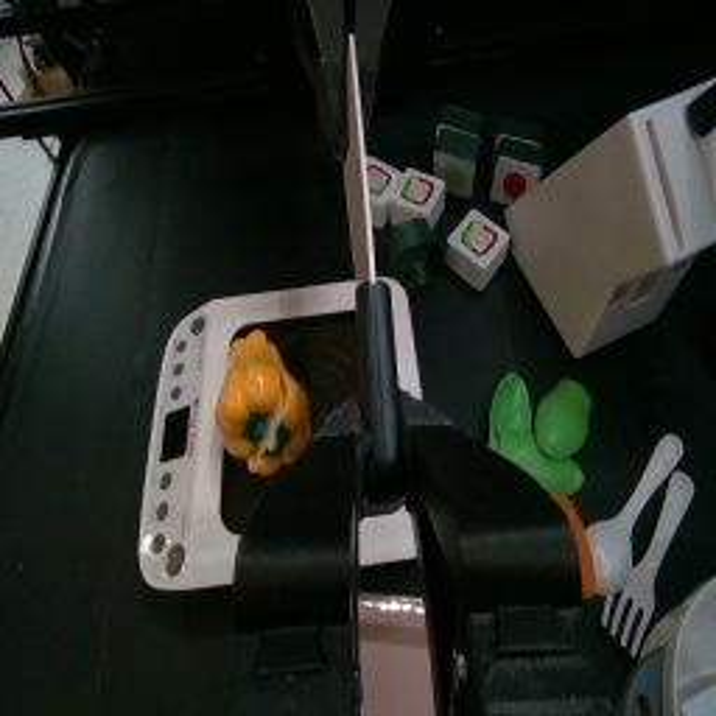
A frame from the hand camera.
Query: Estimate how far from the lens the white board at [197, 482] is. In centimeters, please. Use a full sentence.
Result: From the lens, the white board at [197, 482] is about 26.3 cm away.
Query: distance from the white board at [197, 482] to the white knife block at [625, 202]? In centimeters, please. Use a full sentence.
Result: The estimated distance from the white knife block at [625, 202] to the white board at [197, 482] is 27.8 cm.
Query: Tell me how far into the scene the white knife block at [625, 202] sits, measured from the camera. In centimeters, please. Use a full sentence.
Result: The white knife block at [625, 202] appears at a camera distance of 24.9 cm.
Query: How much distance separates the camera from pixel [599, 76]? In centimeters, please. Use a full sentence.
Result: The camera is separated from pixel [599, 76] by 46.3 cm.
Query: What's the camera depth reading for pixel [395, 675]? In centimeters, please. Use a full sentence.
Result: The camera sees pixel [395, 675] at a depth of 23.4 cm.
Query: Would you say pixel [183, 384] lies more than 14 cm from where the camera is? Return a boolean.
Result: true
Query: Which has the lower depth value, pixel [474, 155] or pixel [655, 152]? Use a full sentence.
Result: In the comparison between pixel [474, 155] and pixel [655, 152], the closer to the camera is pixel [655, 152].
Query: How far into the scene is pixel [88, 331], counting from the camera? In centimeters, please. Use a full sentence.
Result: Looking through the camera, pixel [88, 331] is about 35.0 cm away.
